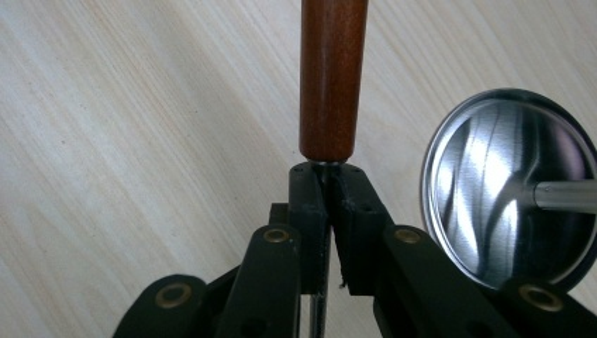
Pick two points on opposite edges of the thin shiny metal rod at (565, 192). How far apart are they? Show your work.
Real size ≈ 1.6 cm
Opposite edges: (565, 182), (565, 210)
Apparent size = 210 − 182 = 28 px
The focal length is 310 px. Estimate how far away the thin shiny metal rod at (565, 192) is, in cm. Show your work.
Distance = focal length × real size / apparent size = 310 × 1.6 / 28 = 17.7 cm
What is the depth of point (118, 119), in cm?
16.8
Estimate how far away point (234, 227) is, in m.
0.175
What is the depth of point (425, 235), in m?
0.072
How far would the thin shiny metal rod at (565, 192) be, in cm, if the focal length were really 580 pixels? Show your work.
Distance = focal length × real size / apparent size = 580 × 1.6 / 28 = 33.1 cm
